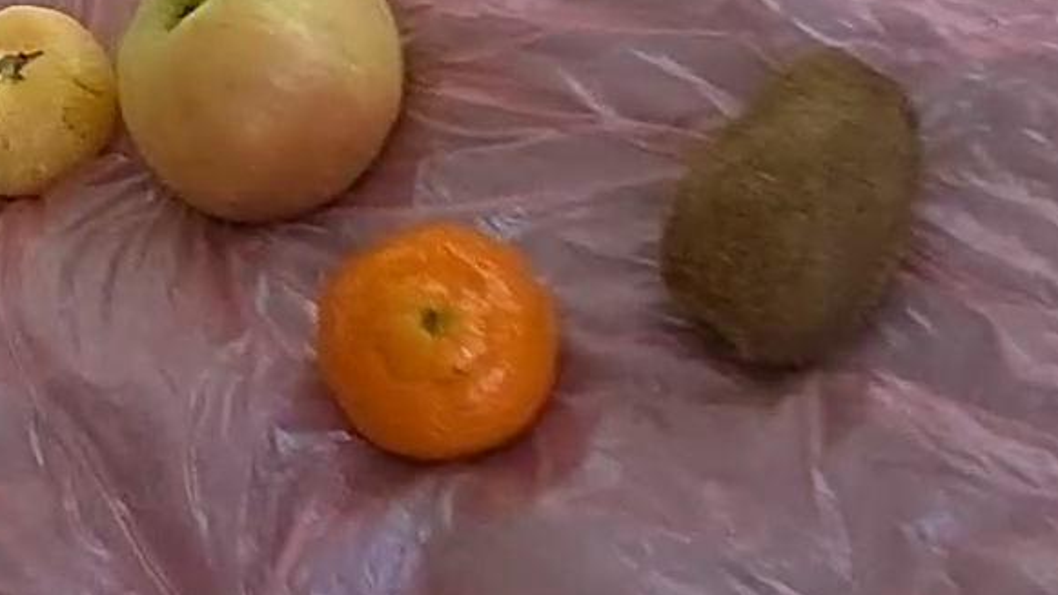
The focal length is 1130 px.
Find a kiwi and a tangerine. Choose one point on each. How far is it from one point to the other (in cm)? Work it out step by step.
Kiwi: pixel (789, 204), depth ≈ 20.3 cm
Tangerine: pixel (439, 339), depth ≈ 20.2 cm
Offset across the image ≈ 7.0 cm
Depth offset = 20.3 - 20.2 = 0.1 cm
Total distance = √(offset across the image² + depth offset²) = √(7.0² + 0.1²) = 7.0 cm
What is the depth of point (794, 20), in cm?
24.0
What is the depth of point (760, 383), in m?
0.216
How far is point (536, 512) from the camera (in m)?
0.207
